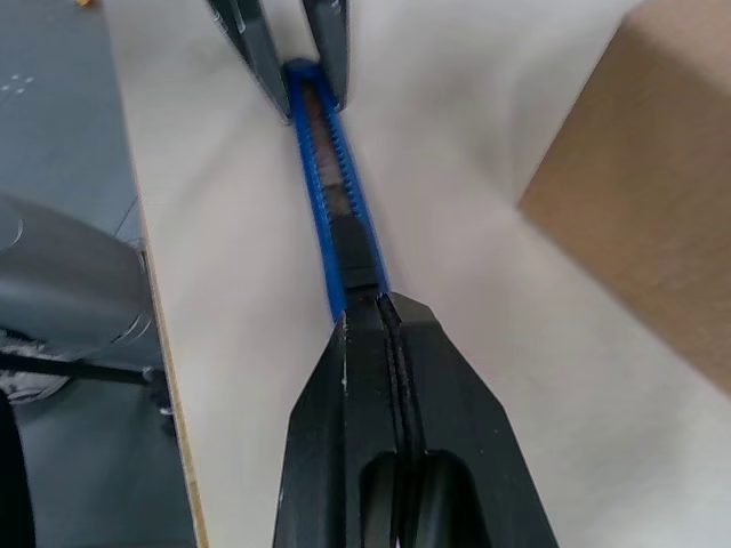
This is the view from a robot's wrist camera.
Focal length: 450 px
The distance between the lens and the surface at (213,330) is 0.12 metres.
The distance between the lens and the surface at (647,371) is 0.12 metres.
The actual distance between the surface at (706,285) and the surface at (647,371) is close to 0.03 metres.
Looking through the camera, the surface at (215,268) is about 0.13 metres away.
